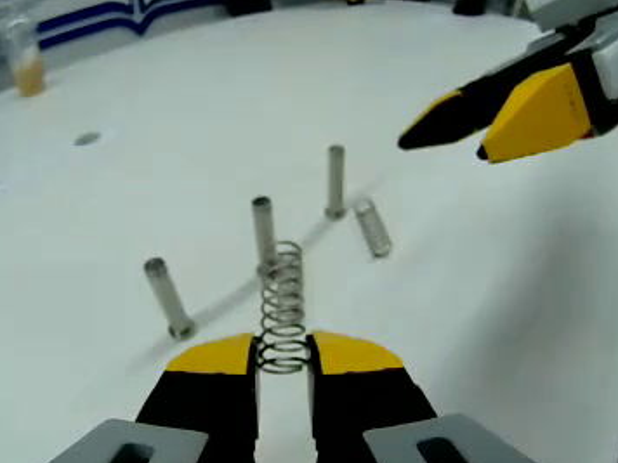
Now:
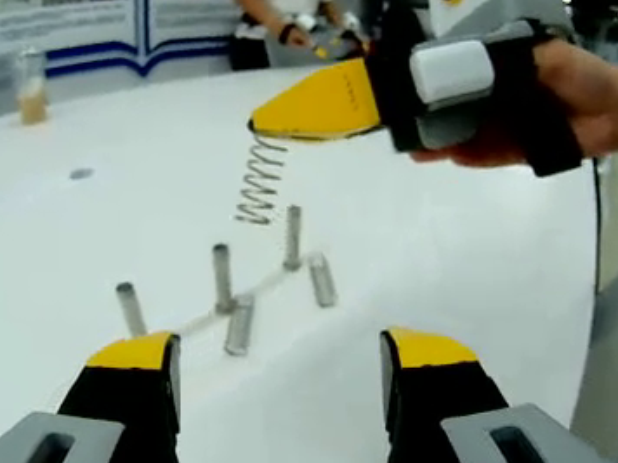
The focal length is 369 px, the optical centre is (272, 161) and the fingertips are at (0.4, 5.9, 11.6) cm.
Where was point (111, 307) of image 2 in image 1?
[142, 288]
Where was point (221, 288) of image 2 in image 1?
[263, 248]
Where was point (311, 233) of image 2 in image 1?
[351, 174]
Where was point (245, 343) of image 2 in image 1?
[298, 307]
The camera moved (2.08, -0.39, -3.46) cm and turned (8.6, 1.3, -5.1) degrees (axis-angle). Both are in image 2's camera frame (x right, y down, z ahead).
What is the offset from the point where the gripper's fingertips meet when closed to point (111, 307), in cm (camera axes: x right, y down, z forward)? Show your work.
Match in image 1: (142, 288)
Lens distortion: too large to triangulate
Estimated depth ~ 25.4 cm
Right of the camera ~ -12.6 cm
Down from the camera ~ 11.5 cm
From the fingertips = (right, down, depth) - fingertips = (-12.6, 11.5, 25.4) - (0.4, 5.9, 11.6) = (-13.0, 5.6, 13.8) cm
Is that point where the fingertips would close? no
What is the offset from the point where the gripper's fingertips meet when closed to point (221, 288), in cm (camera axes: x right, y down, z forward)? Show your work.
Match in image 1: (263, 248)
Lens distortion: too large to triangulate
Estimated depth ~ 25.0 cm
Right of the camera ~ -3.7 cm
Down from the camera ~ 9.1 cm
From the fingertips = (right, down, depth) - fingertips = (-3.7, 9.1, 25.0) - (0.4, 5.9, 11.6) = (-4.1, 3.2, 13.4) cm
Is that point where the fingertips would close? no
